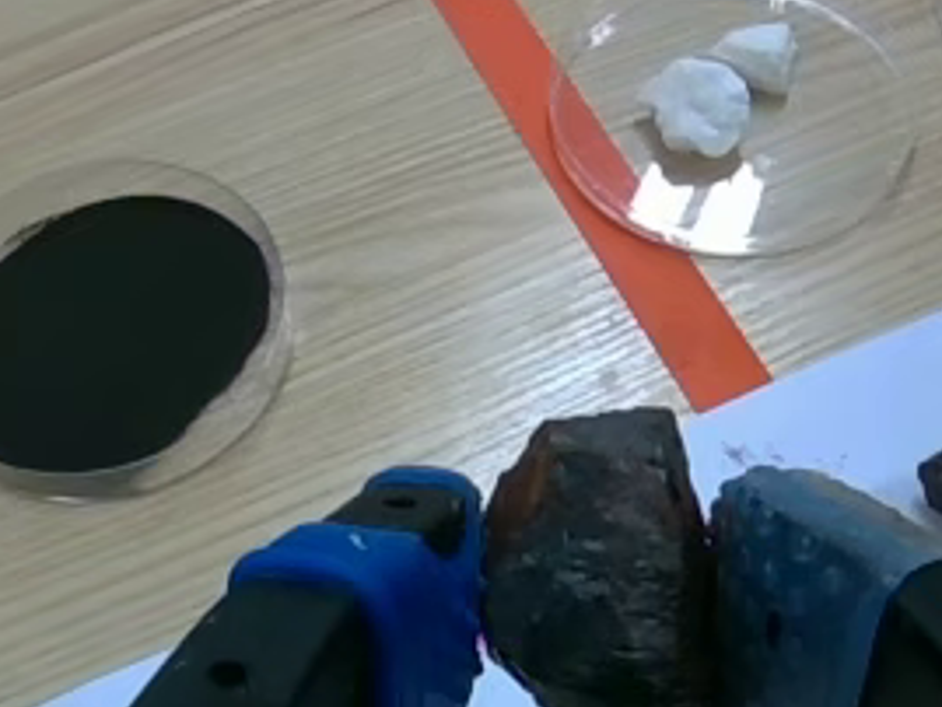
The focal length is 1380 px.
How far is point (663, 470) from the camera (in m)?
0.14
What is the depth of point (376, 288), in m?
0.33
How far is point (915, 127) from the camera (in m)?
0.35
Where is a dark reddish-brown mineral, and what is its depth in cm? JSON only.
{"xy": [593, 561], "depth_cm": 13.4}
